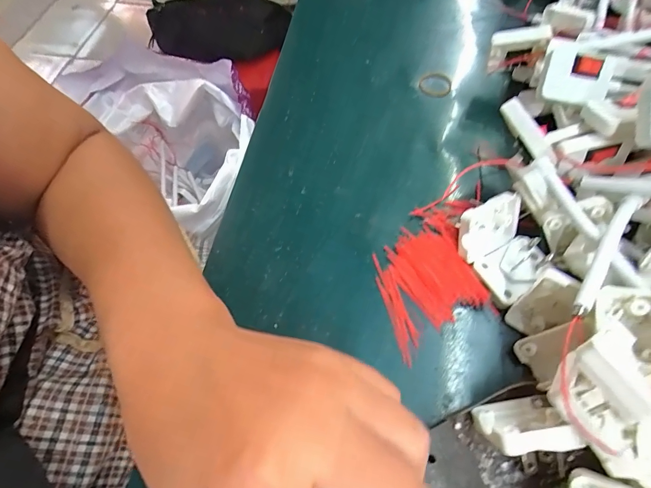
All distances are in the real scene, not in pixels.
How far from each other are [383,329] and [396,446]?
122 millimetres

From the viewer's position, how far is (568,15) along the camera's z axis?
1.112 feet

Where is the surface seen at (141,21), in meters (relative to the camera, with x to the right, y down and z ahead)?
(-1.108, -1.343, 2.239)

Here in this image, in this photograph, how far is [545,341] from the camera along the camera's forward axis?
0.231 m

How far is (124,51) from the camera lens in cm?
63.4

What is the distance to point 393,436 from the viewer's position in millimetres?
136

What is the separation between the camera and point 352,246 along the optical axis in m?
0.283

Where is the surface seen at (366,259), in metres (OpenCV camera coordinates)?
(0.031, 0.011, 0.276)

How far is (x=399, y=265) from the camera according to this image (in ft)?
0.891

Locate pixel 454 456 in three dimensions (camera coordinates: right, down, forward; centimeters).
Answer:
(6.9, 11.4, 19.8)

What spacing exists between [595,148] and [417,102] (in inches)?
6.27

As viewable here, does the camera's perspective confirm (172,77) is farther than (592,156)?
Yes

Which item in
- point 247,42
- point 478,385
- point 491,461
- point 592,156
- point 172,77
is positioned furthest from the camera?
point 247,42

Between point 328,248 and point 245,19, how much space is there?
64.1 centimetres

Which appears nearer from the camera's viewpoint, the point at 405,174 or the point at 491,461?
the point at 491,461

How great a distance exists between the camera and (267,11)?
0.699 meters

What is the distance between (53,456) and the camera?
237 mm

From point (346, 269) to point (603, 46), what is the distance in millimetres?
283

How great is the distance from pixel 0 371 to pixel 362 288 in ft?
0.728

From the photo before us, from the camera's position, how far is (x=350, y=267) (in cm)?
27.4

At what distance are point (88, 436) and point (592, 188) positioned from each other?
373 millimetres

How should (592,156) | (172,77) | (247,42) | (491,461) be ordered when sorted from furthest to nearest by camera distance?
1. (247,42)
2. (172,77)
3. (592,156)
4. (491,461)

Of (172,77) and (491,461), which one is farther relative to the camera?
(172,77)
